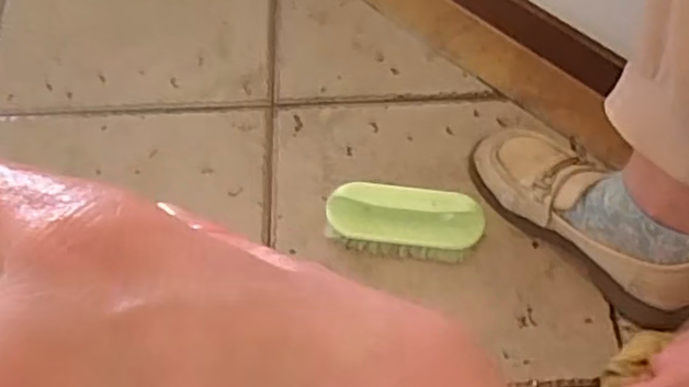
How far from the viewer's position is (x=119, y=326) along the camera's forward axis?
105 mm

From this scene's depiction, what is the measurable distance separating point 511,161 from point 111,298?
0.58 meters

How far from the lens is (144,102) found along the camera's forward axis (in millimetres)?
774

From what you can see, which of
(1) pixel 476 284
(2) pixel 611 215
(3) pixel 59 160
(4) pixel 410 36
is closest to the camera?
(2) pixel 611 215

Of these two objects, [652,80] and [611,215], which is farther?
[611,215]

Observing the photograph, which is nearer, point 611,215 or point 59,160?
point 611,215

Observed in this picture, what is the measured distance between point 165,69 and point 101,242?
2.337 feet

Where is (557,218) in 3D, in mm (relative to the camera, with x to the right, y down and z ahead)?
(183, 22, 621)

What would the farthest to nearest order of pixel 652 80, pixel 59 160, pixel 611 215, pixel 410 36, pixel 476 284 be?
pixel 410 36, pixel 59 160, pixel 476 284, pixel 611 215, pixel 652 80

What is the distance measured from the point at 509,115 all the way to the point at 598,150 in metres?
0.10

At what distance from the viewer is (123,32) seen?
817 mm

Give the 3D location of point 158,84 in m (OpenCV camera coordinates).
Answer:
(-0.196, -0.115, 0.784)

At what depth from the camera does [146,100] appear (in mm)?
775

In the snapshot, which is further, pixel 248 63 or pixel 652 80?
pixel 248 63

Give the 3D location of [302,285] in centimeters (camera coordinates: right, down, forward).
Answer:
(-0.7, 1.5, 11.7)

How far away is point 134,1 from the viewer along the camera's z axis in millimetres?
844

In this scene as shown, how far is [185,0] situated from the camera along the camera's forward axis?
0.85 metres

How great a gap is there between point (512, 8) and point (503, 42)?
0.129 feet

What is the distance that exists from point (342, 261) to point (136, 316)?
0.57 m

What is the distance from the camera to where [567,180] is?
2.034 ft

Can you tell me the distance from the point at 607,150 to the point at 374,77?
0.25 m

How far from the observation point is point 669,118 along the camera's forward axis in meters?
0.49

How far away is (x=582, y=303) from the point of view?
2.105 feet
